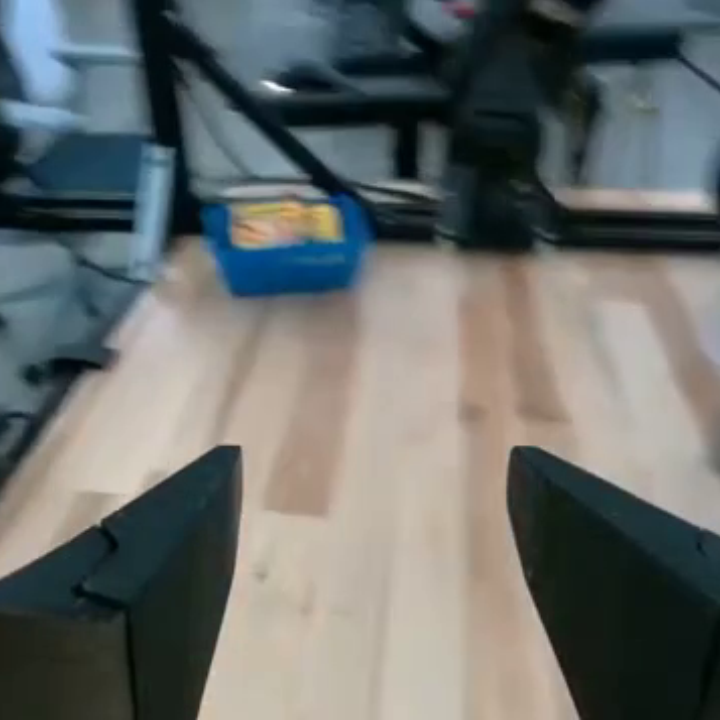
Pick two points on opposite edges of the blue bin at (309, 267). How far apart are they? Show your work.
Physical span ≈ 15.0 cm
Edges: (212, 253), (369, 240)
Span in pixels = √((369 - 212)² + (253 - 240)²) = 158 px
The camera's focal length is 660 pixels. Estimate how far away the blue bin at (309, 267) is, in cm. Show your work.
Depth = focal length × physical span / span in pixels = 660 × 15.0 / 158 = 62.7 cm
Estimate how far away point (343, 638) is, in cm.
36.5
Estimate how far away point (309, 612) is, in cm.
38.0
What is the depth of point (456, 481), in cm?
45.8
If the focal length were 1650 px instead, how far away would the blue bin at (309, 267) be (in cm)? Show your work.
Depth = focal length × physical span / span in pixels = 1650 × 15.0 / 158 = 156.6 cm
